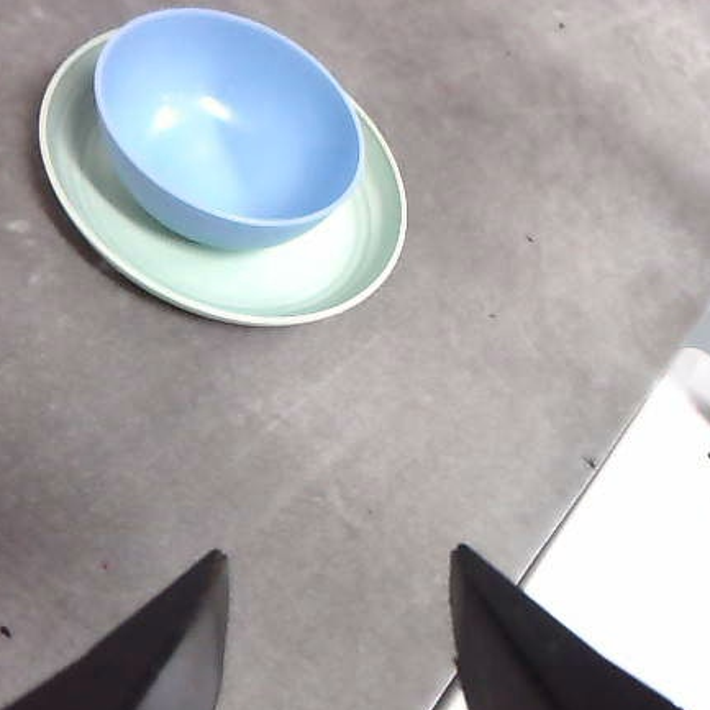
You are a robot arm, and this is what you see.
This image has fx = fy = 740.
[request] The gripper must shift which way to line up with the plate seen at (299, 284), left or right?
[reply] left
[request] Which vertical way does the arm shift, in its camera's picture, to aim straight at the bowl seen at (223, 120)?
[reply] up
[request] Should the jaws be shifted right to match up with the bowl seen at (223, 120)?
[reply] no
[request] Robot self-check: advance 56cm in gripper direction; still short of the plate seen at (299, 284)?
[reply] no
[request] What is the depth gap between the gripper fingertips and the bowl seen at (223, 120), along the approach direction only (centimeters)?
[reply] 35.5cm
